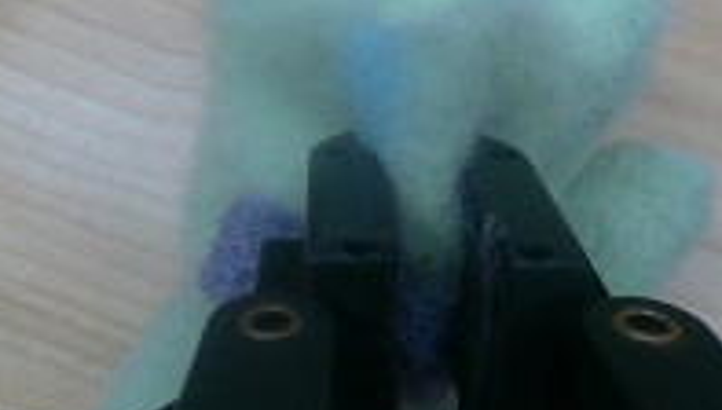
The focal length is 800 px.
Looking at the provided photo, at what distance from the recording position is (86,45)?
0.191 metres

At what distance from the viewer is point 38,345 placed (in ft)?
0.530

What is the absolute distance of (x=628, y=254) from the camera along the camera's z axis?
130 millimetres

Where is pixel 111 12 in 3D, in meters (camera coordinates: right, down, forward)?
(-0.063, -0.048, 0.195)

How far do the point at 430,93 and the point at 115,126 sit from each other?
0.116m

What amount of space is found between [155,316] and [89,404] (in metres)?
0.021

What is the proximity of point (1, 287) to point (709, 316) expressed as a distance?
0.483 feet

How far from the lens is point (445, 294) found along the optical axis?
0.277ft

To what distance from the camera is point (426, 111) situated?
3.36 inches

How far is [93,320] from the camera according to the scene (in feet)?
0.537

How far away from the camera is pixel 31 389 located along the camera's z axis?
0.518 feet

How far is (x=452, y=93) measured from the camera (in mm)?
87

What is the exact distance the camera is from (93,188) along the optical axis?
176mm

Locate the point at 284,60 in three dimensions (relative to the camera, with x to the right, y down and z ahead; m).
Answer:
(-0.009, -0.018, 0.096)

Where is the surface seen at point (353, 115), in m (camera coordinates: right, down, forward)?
(-0.001, -0.010, 0.090)
